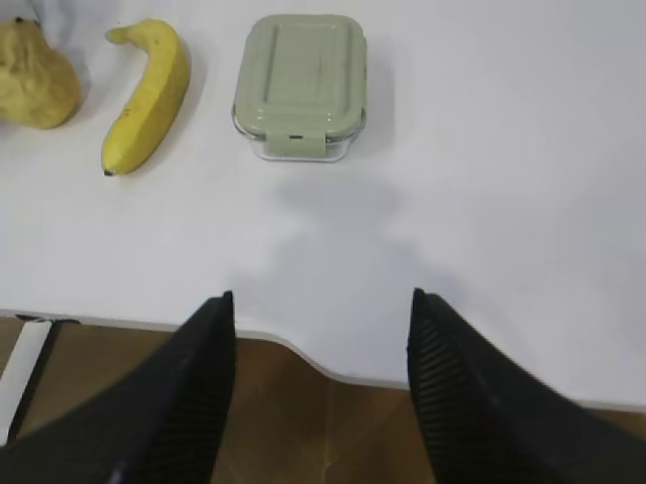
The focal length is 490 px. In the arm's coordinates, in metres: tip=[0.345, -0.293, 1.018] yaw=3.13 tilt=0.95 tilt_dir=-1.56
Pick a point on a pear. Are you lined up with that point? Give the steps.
Pear: pixel (34, 82)
Where the gripper would land if lowered straight down: (322, 440)
Offset right in the picture ≈ -0.236 m
Offset up in the picture ≈ 0.275 m
Picture right, in the arm's axes = (cos(yaw), sin(yaw)) = (cos(3.13), sin(3.13)) = (-1.000, 0.012)
Picture up, in the arm's axes = (-sin(yaw), cos(yaw)) = (-0.012, -1.000)
Move = offset right × picture right + offset up × picture up = -0.236 × (-1.000, 0.012) + 0.275 × (-0.012, -1.000) = (0.233, -0.278) m
Target = tip + move = (0.345, -0.293) + (0.233, -0.278) = (0.578, -0.571) m
Length of the move = √(0.233² + (-0.278)²) = 0.363 m
Lined up (within 0.02 m)? 0.363 ≥ 0.02, so no
